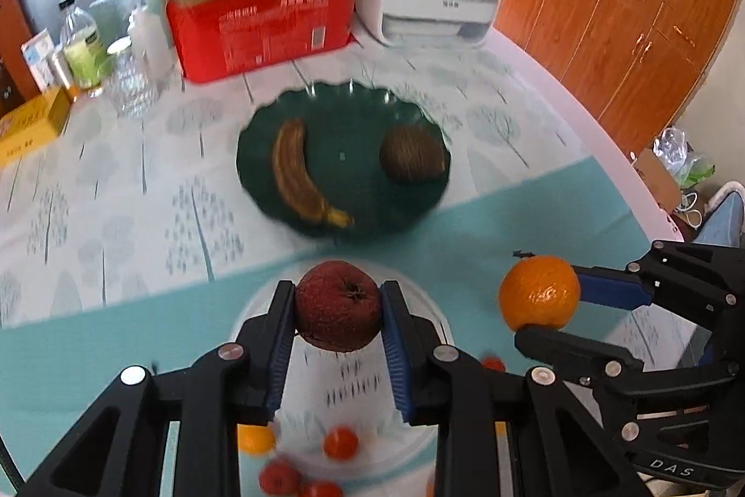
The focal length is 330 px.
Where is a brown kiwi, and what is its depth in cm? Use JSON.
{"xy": [412, 156], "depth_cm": 31.7}
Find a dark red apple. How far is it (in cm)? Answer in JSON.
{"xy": [338, 300], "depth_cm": 10.1}
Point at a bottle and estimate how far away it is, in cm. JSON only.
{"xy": [84, 53], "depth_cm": 38.2}
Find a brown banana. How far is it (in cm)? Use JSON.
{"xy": [294, 182], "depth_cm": 31.3}
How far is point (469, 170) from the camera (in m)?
0.378
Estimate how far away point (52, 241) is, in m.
0.299
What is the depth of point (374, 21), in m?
0.491
